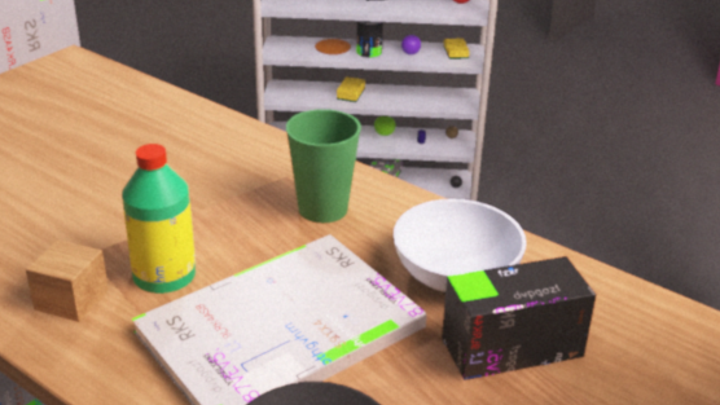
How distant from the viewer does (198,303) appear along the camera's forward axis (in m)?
0.948

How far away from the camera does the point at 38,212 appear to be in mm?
1105

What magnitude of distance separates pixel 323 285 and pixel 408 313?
0.320ft

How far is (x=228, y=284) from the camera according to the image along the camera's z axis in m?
0.974

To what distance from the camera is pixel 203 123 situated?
129.3 cm

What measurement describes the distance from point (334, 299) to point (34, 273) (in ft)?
0.995

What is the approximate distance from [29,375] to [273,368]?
9.22 inches

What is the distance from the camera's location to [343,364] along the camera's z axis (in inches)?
35.22

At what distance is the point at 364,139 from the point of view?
2813mm

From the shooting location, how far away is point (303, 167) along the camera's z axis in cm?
105.1

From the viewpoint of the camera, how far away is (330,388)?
2.780 feet

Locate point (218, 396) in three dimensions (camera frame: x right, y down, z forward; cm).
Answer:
(-12.8, 17.5, 84.3)

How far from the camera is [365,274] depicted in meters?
0.992

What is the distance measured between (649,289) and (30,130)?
32.77 inches

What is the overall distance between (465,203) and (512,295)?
0.205 meters

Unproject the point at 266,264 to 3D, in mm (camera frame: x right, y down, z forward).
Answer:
(-101, 67, 1003)

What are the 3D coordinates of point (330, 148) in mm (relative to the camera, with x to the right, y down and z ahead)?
(-32, -60, 1027)
